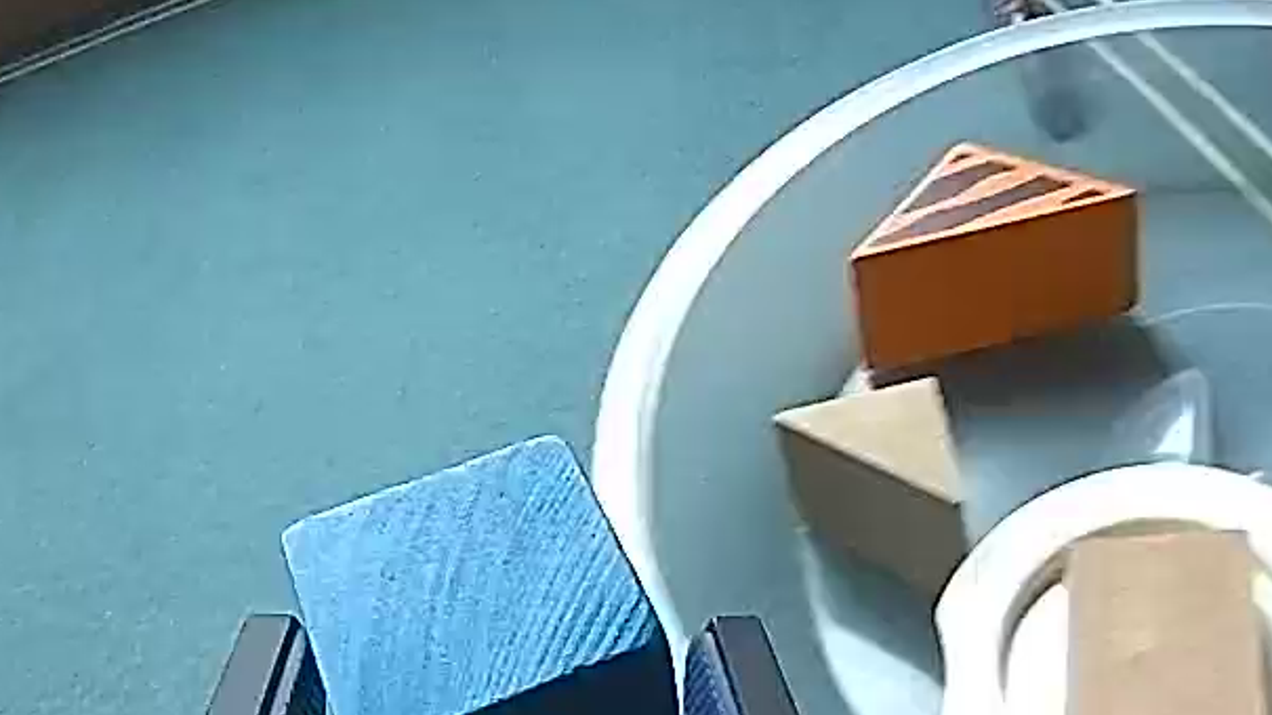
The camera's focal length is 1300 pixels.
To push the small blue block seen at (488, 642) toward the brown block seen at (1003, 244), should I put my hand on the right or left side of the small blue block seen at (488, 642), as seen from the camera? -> left
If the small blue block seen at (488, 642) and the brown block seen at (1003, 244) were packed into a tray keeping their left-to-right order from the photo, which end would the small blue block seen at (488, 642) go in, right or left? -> left
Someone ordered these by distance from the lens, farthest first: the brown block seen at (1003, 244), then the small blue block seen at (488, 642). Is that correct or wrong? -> correct
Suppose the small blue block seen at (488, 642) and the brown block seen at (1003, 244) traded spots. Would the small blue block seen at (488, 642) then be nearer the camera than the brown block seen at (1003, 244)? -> no
